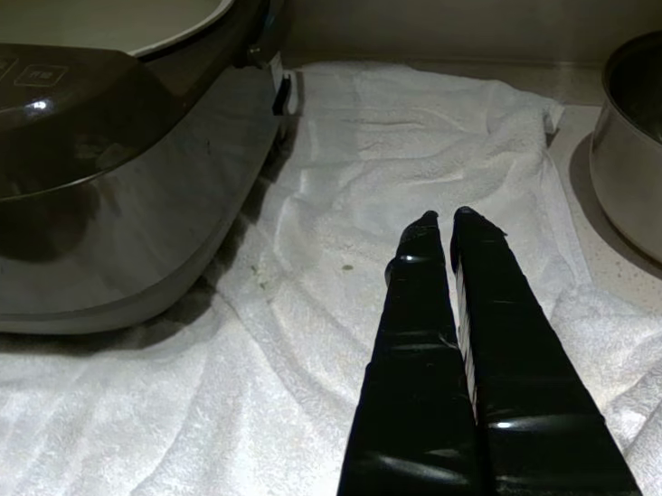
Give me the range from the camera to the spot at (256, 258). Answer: Maybe 19 inches.
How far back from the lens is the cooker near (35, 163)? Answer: It's 12 inches away.
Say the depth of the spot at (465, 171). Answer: Roughly 22 inches.
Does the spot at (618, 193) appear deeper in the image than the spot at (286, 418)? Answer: yes
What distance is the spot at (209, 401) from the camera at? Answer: That's 15 inches.
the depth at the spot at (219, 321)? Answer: Estimated at 17 inches.
